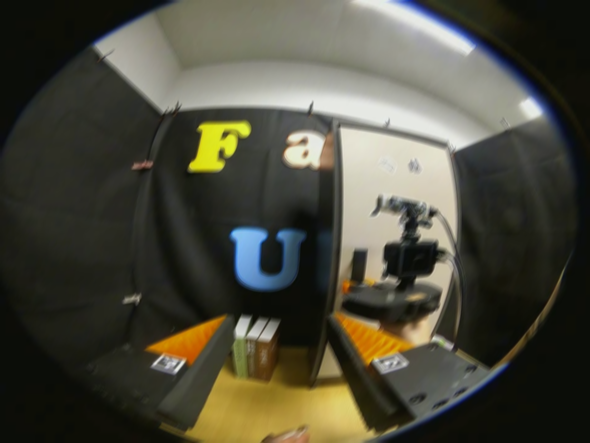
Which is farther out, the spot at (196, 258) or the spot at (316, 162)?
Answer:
Out of the spot at (196, 258) and the spot at (316, 162), the one further from the camera is the spot at (316, 162).
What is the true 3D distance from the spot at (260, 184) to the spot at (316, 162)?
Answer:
A straight line from the spot at (260, 184) to the spot at (316, 162) would be 31 cm long.
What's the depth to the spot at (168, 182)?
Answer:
Measured from the camera, the spot at (168, 182) is 77 cm away.
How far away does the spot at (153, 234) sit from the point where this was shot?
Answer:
The estimated depth of the spot at (153, 234) from the camera is 74 cm.
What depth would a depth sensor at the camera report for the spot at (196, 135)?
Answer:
The spot at (196, 135) has a depth from the camera of 85 cm.
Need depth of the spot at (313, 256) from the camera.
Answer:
The spot at (313, 256) has a depth from the camera of 86 cm.
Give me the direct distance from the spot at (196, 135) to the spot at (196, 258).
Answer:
The distance of the spot at (196, 135) from the spot at (196, 258) is about 72 cm.
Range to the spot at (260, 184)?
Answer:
The spot at (260, 184) sits 88 cm from the camera.
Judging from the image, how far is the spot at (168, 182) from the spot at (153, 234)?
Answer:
In the real scene, the spot at (168, 182) and the spot at (153, 234) are separated by 29 cm, point to point.
